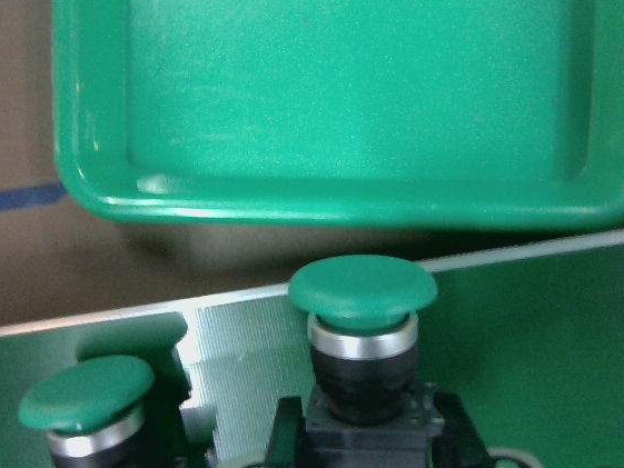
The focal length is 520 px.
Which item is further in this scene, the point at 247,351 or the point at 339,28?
the point at 339,28

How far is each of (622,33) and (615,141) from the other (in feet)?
0.145

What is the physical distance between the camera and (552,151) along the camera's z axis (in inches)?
8.95

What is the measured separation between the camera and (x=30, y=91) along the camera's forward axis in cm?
24.9

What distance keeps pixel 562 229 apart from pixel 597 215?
0.015m

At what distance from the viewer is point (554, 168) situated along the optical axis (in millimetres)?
227

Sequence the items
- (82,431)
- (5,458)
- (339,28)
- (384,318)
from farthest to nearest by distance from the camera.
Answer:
(339,28) → (5,458) → (82,431) → (384,318)

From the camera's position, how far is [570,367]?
167mm

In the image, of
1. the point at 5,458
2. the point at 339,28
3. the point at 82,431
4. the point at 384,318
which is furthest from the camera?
the point at 339,28

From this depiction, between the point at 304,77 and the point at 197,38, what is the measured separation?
5.2 cm

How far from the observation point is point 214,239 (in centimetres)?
24.5

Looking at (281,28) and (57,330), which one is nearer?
(57,330)

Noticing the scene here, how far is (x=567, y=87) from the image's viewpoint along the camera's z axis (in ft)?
0.739

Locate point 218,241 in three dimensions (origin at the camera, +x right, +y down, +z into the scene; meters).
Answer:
(-0.044, 0.004, 0.245)

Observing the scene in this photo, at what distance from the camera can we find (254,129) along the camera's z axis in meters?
0.238

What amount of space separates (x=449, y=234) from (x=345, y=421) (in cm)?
12.6

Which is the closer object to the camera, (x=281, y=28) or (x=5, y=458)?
(x=5, y=458)

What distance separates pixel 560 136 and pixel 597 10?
5.5 cm

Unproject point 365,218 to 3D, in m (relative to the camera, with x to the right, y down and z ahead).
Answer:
(0.022, -0.006, 0.213)

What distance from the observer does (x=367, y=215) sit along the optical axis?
213 millimetres

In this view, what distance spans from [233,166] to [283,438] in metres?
0.140

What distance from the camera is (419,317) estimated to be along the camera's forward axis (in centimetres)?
17.0

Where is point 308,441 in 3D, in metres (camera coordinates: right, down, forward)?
(-0.001, 0.053, 0.132)
